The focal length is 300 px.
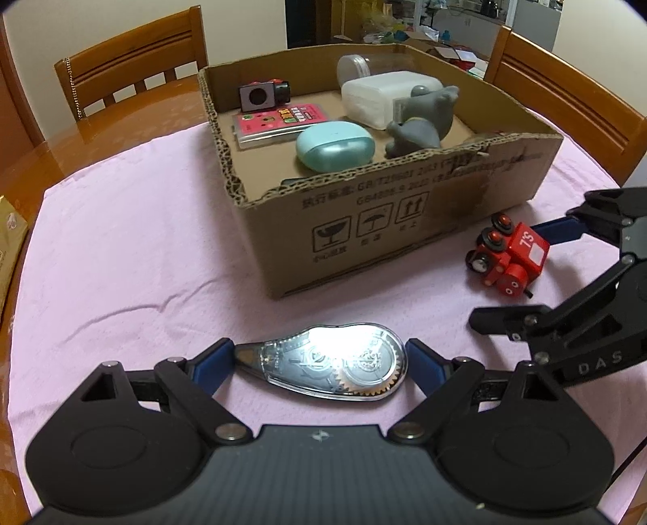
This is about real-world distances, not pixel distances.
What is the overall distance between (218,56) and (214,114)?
6.289ft

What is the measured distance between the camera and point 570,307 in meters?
0.096

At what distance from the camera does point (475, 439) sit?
0.052 metres

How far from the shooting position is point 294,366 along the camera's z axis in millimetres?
136

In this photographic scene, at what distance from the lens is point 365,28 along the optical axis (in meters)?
2.698

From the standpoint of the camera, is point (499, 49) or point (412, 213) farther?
point (499, 49)

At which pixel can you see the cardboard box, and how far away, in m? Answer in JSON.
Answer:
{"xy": [404, 210], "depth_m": 0.153}

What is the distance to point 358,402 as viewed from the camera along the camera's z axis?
0.137 meters

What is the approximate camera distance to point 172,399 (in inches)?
2.85

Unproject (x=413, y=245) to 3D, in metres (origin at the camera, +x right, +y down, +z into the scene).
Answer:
(0.060, -0.017, 0.187)

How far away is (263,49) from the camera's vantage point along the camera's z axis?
156.4 cm

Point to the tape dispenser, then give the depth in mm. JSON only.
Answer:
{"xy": [323, 365], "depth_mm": 136}

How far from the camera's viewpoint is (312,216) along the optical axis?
128mm

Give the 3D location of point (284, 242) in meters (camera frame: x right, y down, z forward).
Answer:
(-0.016, -0.013, 0.133)

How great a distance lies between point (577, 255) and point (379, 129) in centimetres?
21.5

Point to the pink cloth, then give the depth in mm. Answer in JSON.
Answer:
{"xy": [134, 250], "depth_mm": 192}

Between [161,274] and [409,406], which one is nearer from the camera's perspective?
[409,406]

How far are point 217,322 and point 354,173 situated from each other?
0.358 ft

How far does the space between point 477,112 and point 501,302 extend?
0.649 feet

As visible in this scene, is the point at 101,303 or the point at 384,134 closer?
the point at 101,303
